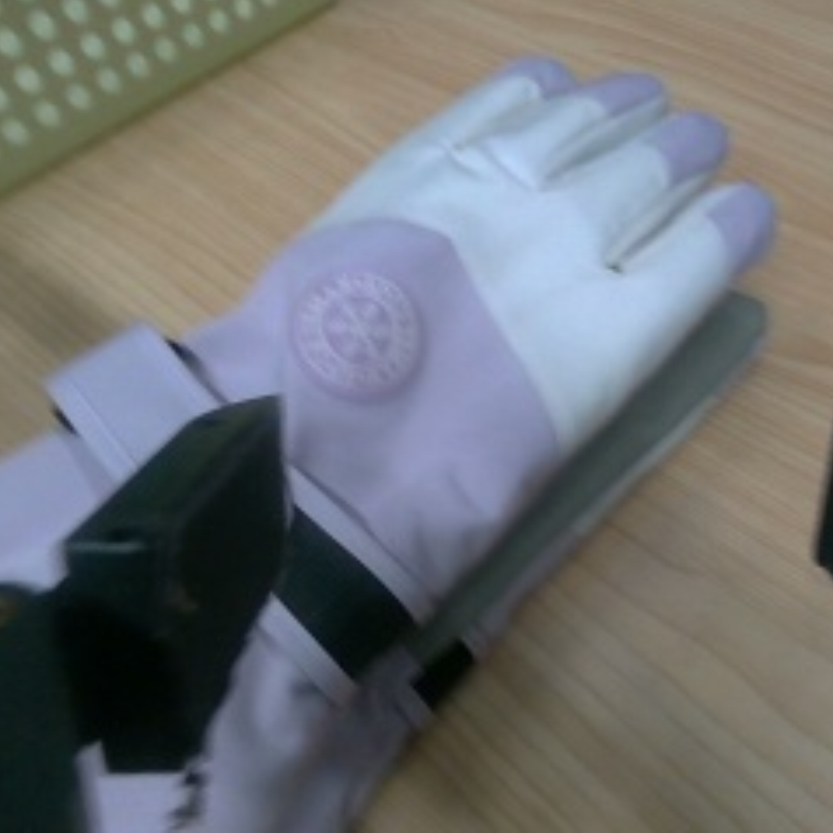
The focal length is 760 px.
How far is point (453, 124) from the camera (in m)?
0.214
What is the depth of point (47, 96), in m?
0.305
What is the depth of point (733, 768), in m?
0.179
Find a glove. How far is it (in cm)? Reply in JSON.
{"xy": [509, 271], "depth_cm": 18.1}
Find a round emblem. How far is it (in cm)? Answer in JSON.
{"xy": [358, 334], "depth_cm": 16.7}
